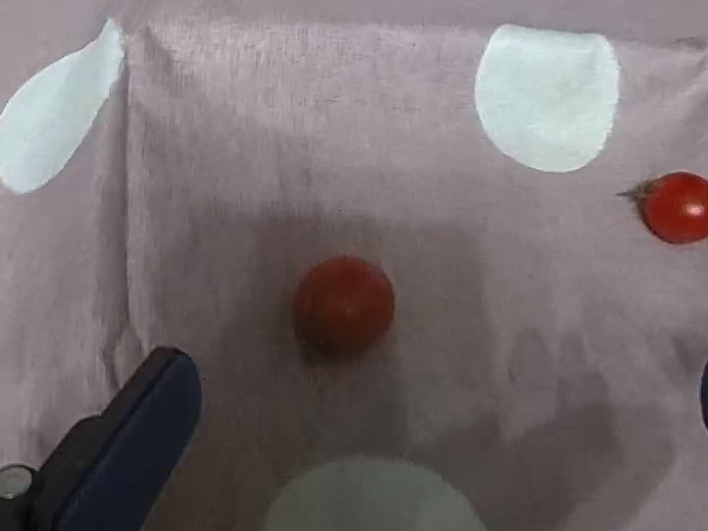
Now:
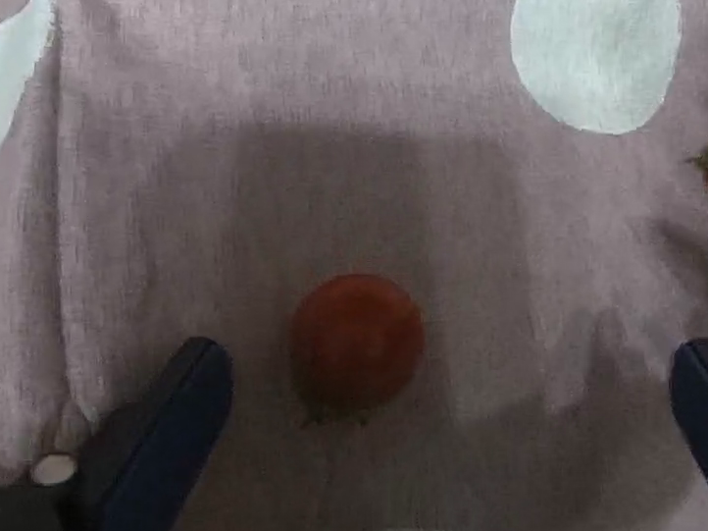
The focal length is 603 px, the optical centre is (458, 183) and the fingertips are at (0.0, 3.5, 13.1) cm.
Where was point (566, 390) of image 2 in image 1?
[514, 370]
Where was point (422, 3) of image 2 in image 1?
[404, 64]
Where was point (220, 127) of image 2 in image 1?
[247, 147]
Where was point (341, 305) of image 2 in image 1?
[336, 279]
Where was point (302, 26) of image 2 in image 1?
[311, 76]
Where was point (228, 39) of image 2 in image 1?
[256, 82]
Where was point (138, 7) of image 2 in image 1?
[188, 53]
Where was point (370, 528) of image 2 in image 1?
[350, 453]
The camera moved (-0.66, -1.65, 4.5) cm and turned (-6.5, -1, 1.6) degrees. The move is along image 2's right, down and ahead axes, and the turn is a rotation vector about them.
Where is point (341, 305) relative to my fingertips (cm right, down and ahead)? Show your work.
In image 1: (336, 279)
Lens distortion: small
Corrected for the turn = (336, 279) rotated by (6.5, 1, -1.6) degrees = (350, 213)
Disparity in y = 213 − 305 = -92 px
Pixels from centre = 213 − 183 = 30 px
Depth = (focal length × move down − pixels from centre × move ahead) / disparity = (603 × (-1.65) − 30 × 4.5) / (-92) = (-994.95 − 135) / (-92) = -1129.95 / (-92) = 12.3 cm
Right of the camera ≈ -2.5 cm
Down from the camera ≈ 2.6 cm
From the fingertips = (right, down, depth) − fingertips = (-2.5, 2.6, 12.3) − (0.0, 3.5, 13.1) = (-2.5, -0.9, -0.8) cm
Between the fingers? maybe
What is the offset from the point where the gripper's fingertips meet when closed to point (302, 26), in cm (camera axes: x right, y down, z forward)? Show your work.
In image 1: (311, 76)
Lens distortion: too large to triangulate
Depth ≈ 15.3 cm
Right of the camera ≈ -4.2 cm
Down from the camera ≈ -4.2 cm
From the fingertips = (right, down, depth) − fingertips = (-4.2, -4.2, 15.3) − (0.0, 3.5, 13.1) = (-4.2, -7.7, 2.2) cm
Between the fingers? no
